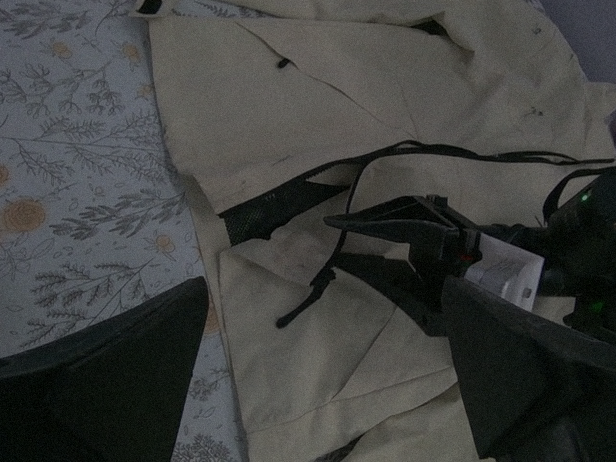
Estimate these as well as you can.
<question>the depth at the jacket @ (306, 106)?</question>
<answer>It's 17.7 inches away.</answer>
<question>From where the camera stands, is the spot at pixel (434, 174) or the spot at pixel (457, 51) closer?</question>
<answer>The closer one is the spot at pixel (434, 174).</answer>
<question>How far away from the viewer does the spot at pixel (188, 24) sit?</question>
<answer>It's about 16.3 inches away.</answer>
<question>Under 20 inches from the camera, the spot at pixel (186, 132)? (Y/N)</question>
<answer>Y.</answer>
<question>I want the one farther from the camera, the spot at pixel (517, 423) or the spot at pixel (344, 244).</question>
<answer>The spot at pixel (344, 244), by depth.</answer>
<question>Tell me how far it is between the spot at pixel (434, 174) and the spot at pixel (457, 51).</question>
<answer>Around 8.1 inches, point to point.</answer>
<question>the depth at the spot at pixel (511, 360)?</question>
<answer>Close to 3.5 inches.</answer>
